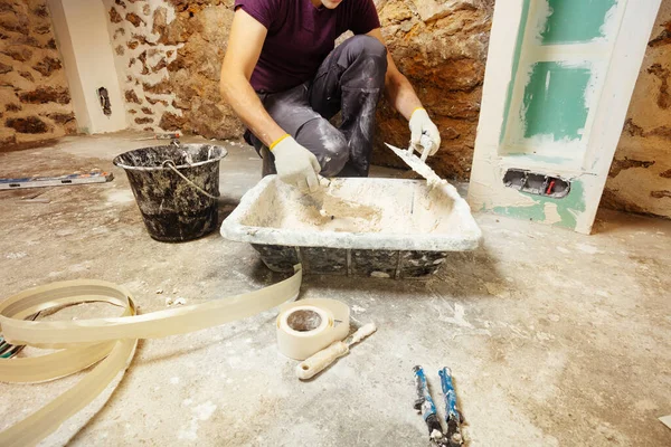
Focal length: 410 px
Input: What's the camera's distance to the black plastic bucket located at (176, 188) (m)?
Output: about 1.182m
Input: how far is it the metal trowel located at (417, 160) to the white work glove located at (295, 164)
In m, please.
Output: about 0.345m
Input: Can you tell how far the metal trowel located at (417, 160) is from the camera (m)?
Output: about 1.158m
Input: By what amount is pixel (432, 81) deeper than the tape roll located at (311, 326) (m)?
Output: about 0.829m
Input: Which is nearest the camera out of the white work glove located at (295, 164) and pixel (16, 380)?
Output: pixel (16, 380)
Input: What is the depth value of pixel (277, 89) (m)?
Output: about 1.491m
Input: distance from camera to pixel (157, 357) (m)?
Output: about 0.854m
